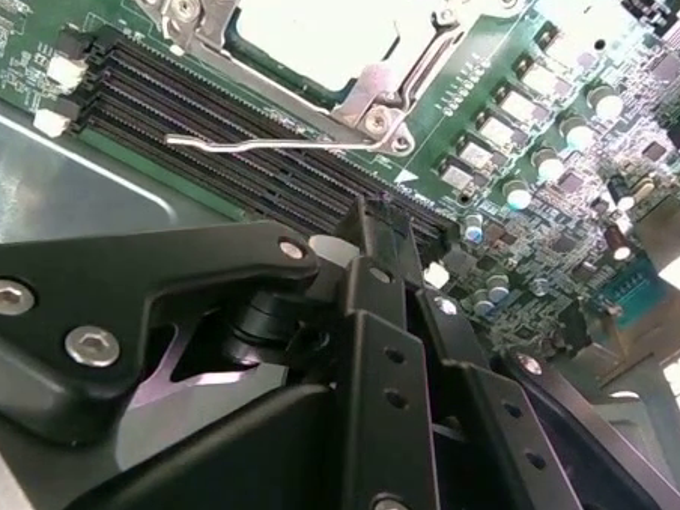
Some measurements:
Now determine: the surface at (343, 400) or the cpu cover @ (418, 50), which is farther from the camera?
The cpu cover @ (418, 50).
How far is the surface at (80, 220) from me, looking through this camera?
Close to 219 mm.
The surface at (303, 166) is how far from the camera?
It's roughly 216 mm from the lens.
